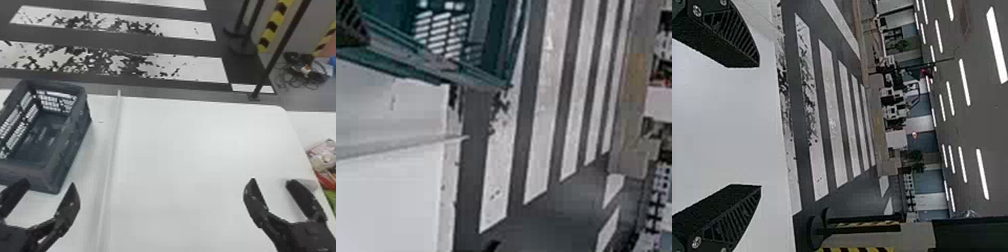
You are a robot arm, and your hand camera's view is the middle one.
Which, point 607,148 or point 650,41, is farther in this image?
point 650,41

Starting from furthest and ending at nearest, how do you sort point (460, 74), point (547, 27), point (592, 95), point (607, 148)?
point (607, 148)
point (592, 95)
point (547, 27)
point (460, 74)

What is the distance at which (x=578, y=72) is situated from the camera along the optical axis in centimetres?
423.7

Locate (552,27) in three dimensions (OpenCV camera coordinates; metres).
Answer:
(0.364, -0.727, 3.365)

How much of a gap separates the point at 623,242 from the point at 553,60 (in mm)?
8212

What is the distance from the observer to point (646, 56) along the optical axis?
24.596 ft

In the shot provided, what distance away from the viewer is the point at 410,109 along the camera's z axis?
25.36 inches

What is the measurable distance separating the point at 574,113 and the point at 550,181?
2.594 ft

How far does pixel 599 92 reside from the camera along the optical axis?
17.020ft

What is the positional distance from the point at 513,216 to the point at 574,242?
2.462 meters

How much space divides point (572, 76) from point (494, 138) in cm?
157.8

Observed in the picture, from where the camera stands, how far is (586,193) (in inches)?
217.30

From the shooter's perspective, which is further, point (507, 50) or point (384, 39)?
point (507, 50)

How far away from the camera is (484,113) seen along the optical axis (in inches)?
101.20

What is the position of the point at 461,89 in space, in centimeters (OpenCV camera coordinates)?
(-20.7, -18.2, 228.6)

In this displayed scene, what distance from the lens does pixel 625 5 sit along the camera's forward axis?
583.1cm

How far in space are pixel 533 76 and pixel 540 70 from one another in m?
0.120

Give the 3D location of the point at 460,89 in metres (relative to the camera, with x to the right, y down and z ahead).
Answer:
(-0.216, -0.181, 2.271)

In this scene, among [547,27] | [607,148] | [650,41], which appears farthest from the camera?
[650,41]

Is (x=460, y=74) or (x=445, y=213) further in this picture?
(x=445, y=213)

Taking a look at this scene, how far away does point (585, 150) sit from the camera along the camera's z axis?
5.031 m

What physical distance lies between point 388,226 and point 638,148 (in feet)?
24.173

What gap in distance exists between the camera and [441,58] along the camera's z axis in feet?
1.360
